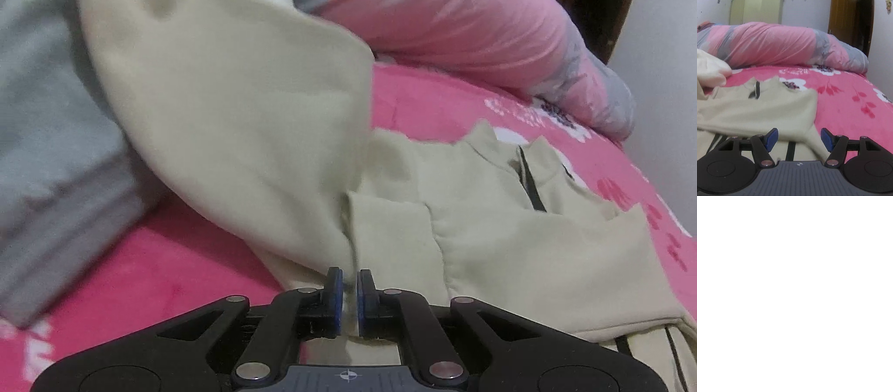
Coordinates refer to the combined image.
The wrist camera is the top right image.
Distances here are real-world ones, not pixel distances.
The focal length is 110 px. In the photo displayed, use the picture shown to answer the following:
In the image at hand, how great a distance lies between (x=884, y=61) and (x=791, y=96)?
159.1cm

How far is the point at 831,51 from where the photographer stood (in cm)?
75.7

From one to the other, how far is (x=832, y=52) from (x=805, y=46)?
22.9 centimetres

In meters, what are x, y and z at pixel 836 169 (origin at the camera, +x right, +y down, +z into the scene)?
(0.023, 0.039, 0.049)

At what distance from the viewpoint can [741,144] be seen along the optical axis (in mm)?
75

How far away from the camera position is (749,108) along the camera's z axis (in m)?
0.307

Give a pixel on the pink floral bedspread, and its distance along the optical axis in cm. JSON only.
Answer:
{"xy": [853, 105], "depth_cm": 40.0}

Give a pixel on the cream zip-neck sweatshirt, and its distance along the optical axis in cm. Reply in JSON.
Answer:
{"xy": [752, 114], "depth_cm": 28.4}

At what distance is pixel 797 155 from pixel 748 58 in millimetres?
670

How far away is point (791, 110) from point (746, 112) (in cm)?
12.5

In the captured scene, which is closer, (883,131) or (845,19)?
(883,131)

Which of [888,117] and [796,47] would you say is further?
[796,47]

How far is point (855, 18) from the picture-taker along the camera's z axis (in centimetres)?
184.2

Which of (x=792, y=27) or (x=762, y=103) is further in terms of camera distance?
(x=792, y=27)

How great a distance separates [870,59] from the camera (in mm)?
1516

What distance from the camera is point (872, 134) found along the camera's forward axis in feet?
0.850

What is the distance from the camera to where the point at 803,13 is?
1.971 metres

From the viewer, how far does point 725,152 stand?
0.193 ft

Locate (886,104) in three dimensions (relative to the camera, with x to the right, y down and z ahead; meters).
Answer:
(0.436, 0.026, 0.407)
